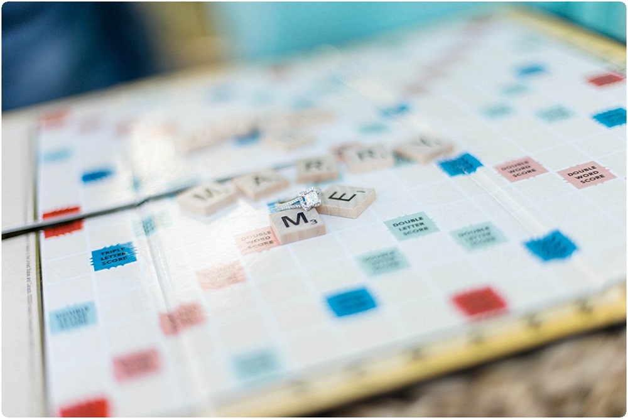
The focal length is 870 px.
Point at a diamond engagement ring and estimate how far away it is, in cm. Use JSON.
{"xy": [301, 201], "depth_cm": 33.6}
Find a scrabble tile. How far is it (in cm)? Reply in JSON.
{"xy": [207, 198], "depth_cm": 35.3}
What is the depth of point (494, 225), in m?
0.319
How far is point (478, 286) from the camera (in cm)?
29.4
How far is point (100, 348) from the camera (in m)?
0.290
